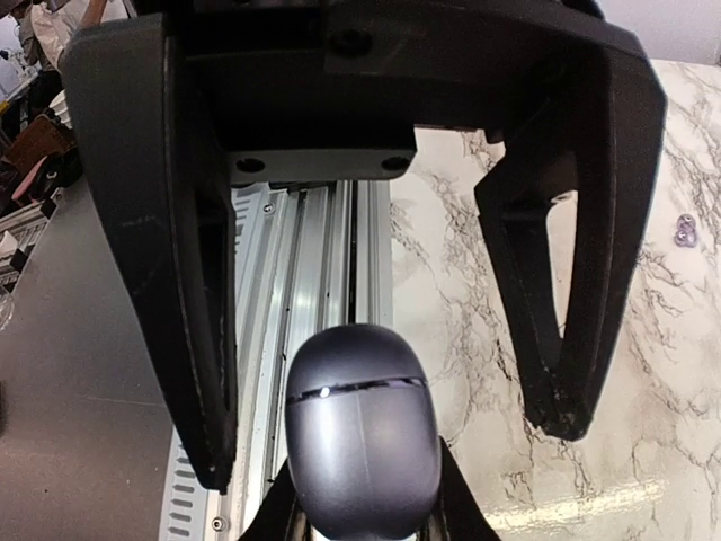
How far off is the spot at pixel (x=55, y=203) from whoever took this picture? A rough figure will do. 52 centimetres
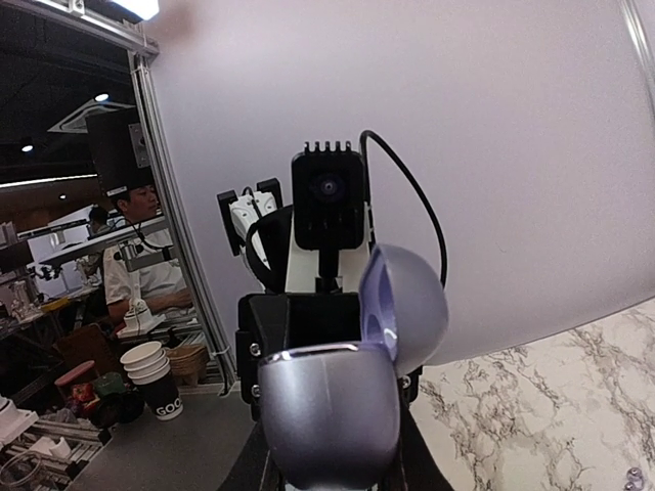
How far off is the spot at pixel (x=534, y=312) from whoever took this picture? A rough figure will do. 61 centimetres
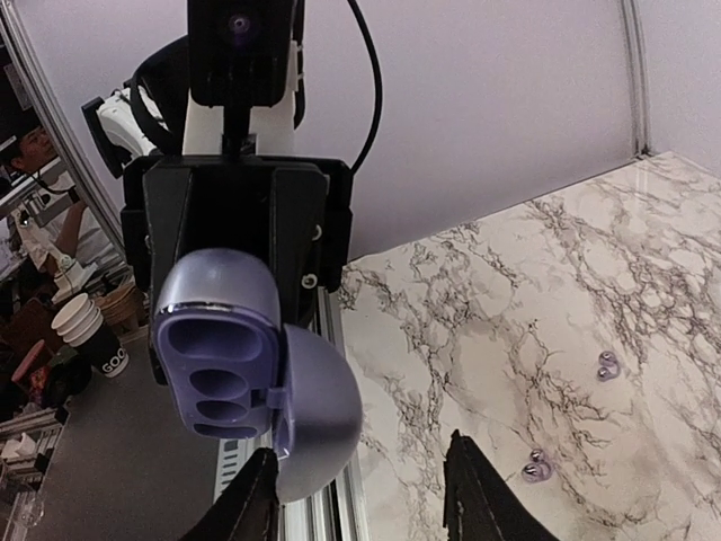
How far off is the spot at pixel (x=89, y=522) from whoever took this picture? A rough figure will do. 35 centimetres
